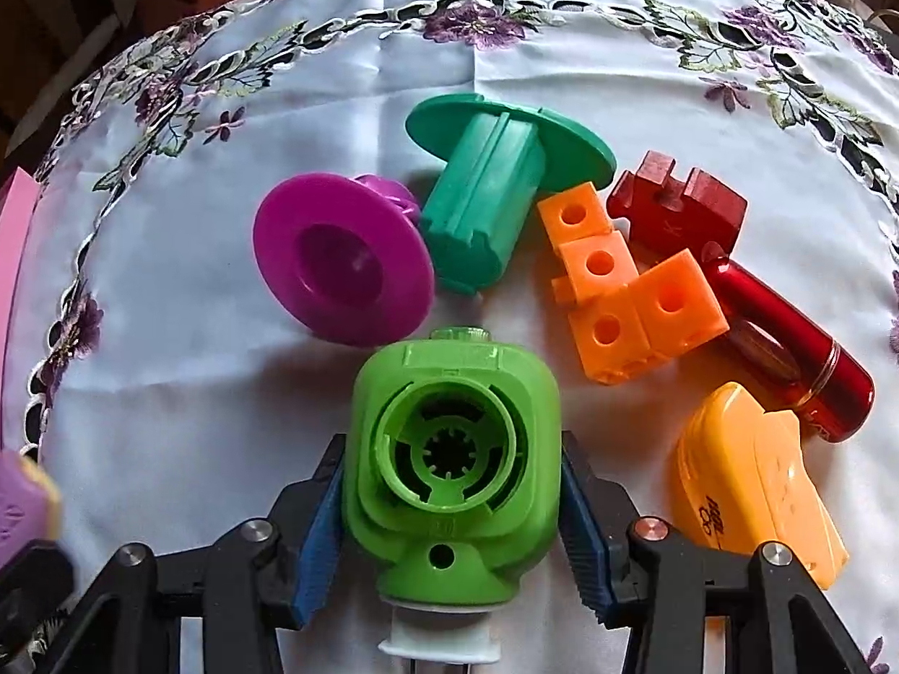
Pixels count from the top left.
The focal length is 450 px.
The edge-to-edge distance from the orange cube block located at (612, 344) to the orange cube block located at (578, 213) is 2.0 cm.
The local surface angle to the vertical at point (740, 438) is 84 degrees.
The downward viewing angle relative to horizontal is 66 degrees.
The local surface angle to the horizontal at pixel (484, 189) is 13 degrees.
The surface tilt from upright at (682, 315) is 54 degrees.
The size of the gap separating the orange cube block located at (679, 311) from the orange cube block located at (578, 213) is 2.1 cm.
